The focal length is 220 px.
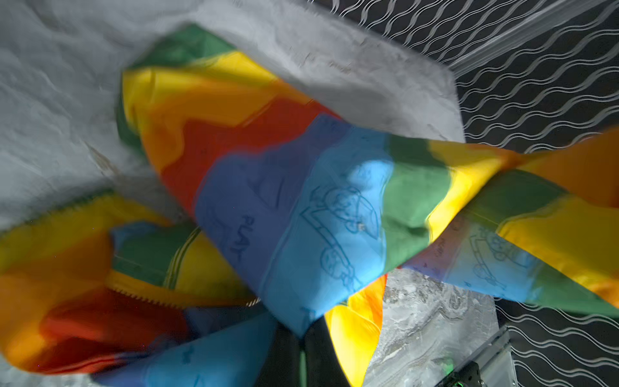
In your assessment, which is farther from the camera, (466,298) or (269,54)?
(466,298)

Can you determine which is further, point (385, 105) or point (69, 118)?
point (385, 105)

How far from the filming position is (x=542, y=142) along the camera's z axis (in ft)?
1.803

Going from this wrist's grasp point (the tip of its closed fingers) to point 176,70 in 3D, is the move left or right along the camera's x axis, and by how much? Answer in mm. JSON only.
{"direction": "left", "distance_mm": 149}

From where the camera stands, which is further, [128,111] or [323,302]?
[128,111]

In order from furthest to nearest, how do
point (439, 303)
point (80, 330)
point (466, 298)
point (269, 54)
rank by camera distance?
point (466, 298), point (439, 303), point (269, 54), point (80, 330)

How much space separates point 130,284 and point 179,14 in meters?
0.312

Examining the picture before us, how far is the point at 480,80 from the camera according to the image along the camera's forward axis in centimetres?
67.2

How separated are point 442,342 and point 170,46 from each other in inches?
27.23

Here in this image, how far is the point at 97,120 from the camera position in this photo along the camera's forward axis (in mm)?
230

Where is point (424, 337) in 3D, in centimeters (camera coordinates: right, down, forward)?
(24.2, 29.2, 43.8)

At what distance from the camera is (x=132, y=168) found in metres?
0.240

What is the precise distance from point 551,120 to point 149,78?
2.758 feet

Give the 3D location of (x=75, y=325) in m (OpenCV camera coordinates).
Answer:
(-0.183, 0.107, 0.172)

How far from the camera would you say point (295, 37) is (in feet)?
1.253

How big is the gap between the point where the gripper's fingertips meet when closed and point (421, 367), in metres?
0.489

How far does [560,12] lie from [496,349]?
0.798 m

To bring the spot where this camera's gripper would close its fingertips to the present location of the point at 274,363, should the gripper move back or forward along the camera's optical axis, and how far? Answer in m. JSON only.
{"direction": "back", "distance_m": 0.029}

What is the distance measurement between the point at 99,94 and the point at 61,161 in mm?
75

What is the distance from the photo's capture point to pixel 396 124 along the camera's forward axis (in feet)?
1.621

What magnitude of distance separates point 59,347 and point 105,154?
162 mm

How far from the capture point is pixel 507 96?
61.4 cm

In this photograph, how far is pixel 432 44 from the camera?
0.600 metres

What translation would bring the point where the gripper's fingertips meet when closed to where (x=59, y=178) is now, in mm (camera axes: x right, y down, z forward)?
(-239, -54, 116)

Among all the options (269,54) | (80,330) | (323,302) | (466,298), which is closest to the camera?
(323,302)

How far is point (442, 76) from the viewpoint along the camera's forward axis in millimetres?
640

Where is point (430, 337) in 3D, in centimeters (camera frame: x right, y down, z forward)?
(25.9, 29.9, 44.6)
